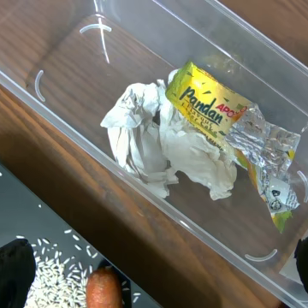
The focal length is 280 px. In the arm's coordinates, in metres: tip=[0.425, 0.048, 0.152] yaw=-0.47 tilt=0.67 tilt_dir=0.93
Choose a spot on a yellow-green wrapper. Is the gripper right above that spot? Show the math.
Yellow-green wrapper: pixel (217, 107)
Spot straight below the gripper: (138, 227)
Offset right in the picture ≈ 0.063 m
Offset up in the picture ≈ 0.103 m
Picture right, in the arm's axes = (cos(yaw), sin(yaw)) = (cos(-0.47), sin(-0.47)) = (0.892, -0.453)
Picture up, in the arm's axes = (-sin(yaw), cos(yaw)) = (0.453, 0.892)
Move = offset right × picture right + offset up × picture up = 0.063 × (0.892, -0.453) + 0.103 × (0.453, 0.892) = (0.103, 0.063) m
Goal = tip + move = (0.425, 0.048) + (0.103, 0.063) = (0.528, 0.111) m
Distance to move = √(0.103² + 0.063²) = 0.121 m
Lined up (within 0.02 m)? 0.121 ≥ 0.02, so no
